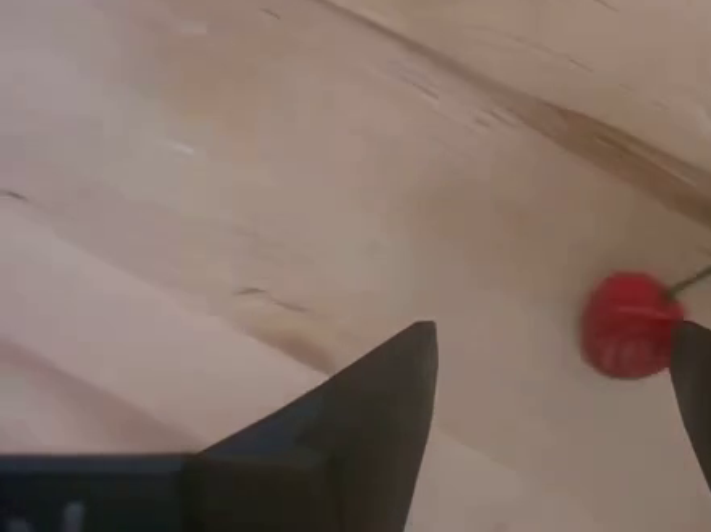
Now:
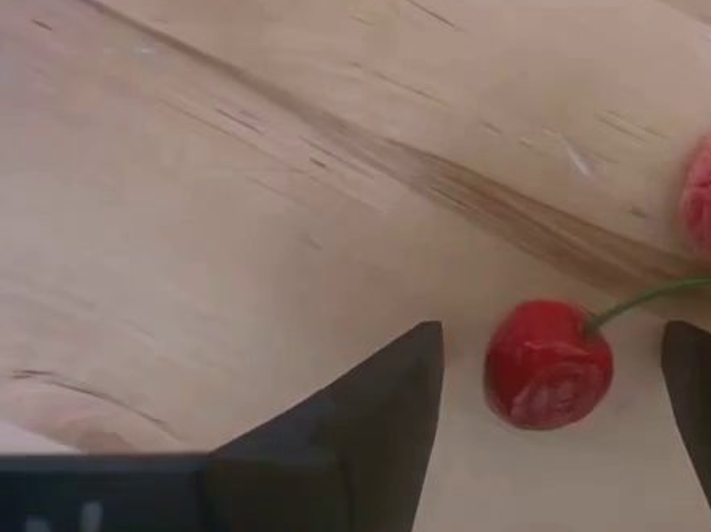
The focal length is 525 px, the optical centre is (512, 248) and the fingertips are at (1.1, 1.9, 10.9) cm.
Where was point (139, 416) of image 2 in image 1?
[328, 328]
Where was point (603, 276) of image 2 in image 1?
out of view
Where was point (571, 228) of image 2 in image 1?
[695, 177]
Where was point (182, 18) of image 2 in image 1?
[381, 3]
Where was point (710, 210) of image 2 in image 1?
out of view
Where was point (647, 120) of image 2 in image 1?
out of view
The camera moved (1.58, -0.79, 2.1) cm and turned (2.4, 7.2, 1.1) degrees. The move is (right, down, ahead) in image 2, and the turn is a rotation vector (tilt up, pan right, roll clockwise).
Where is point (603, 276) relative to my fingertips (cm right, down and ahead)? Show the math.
In image 1: out of view, so can't triangulate
Depth ≈ 11.0 cm
Right of the camera = (x − centre x) × depth ÷ focal length = (603 − 512) × 11.0 ÷ 525 = 1.9 cm
Down from the camera = (y − centre y) × depth ÷ focal length = (276 − 248) × 11.0 ÷ 525 = 0.6 cm
From the fingertips = (right, down, depth) − fingertips = (1.9, 0.6, 11.0) − (1.1, 1.9, 10.9) = (0.8, -1.3, 0.1) cm
Would closing now pinch that exact spot? maybe
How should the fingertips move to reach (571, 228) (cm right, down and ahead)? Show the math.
In image 1: (695, 177)
Lens distortion: small
Without the rotation = (695, 177) rotated by (-2.4, -7.2, -1.1) degrees = (622, 199)
Parallax in x = 622 − 571 = 51 px
Pixels from centre = 622 − 512 = 110 px
Depth = (focal length × move right − pixels from centre × move ahead) ÷ parallax = (525 × 1.58 − 110 × 2.1) ÷ 51 = (829.5 − 231) ÷ 51 = 598.5 ÷ 51 = 11.7 cm
Right of the camera = (x − centre x) × depth ÷ focal length = (571 − 512) × 11.7 ÷ 525 = 1.3 cm
Down from the camera = (y − centre y) × depth ÷ focal length = (228 − 248) × 11.7 ÷ 525 = -0.4 cm
From the fingertips = (right, down, depth) − fingertips = (1.3, -0.4, 11.7) − (1.1, 1.9, 10.9) = (0.2, -2.3, 0.8) cm
Would closing now pinch that exact spot? no
